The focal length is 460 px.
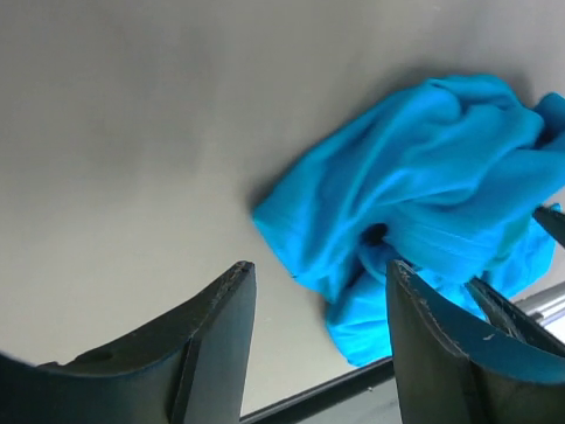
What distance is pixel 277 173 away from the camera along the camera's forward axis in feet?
0.659

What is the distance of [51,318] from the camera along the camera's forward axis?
0.180m

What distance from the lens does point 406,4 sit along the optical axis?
0.613 feet

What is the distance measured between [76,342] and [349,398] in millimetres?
270

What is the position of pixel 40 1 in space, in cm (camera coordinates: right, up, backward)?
(-6.2, 5.4, -12.1)

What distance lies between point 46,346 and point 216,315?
121 millimetres

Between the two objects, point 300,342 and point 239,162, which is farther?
point 300,342

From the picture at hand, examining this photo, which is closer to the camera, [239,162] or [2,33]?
[2,33]

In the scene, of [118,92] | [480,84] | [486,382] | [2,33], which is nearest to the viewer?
[486,382]

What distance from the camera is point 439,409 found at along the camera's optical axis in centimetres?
7.9

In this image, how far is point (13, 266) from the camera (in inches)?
6.27

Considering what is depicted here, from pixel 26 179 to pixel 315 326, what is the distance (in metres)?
0.200

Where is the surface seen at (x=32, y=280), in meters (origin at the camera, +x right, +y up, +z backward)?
(-0.088, -0.024, -0.166)

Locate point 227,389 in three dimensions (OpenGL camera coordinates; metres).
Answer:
(-0.013, -0.041, -0.107)

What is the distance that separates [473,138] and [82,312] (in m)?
0.186

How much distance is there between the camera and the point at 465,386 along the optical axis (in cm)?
6.4

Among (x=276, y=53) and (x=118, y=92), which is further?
(x=276, y=53)

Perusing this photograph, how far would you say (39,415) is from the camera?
0.045 m

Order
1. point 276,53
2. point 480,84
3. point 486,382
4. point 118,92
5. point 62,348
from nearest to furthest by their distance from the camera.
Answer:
point 486,382, point 118,92, point 276,53, point 62,348, point 480,84

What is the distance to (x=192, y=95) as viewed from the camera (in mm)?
159

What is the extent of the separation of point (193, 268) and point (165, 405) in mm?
139

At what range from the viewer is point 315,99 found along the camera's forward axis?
7.46 inches
